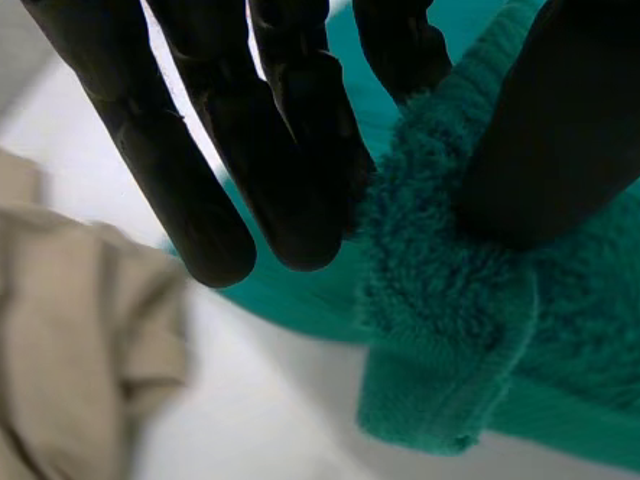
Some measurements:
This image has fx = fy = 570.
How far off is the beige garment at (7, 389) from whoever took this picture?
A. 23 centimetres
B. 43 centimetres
A
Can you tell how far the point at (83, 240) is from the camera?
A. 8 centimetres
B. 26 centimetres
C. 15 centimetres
B
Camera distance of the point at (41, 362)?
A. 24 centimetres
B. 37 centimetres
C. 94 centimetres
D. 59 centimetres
A
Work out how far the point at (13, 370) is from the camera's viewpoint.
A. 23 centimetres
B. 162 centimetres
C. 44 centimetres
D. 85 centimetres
A
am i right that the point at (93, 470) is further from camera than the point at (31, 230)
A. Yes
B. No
B
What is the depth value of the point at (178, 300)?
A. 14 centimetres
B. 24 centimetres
B
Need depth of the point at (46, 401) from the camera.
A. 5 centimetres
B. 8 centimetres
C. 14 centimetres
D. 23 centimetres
D
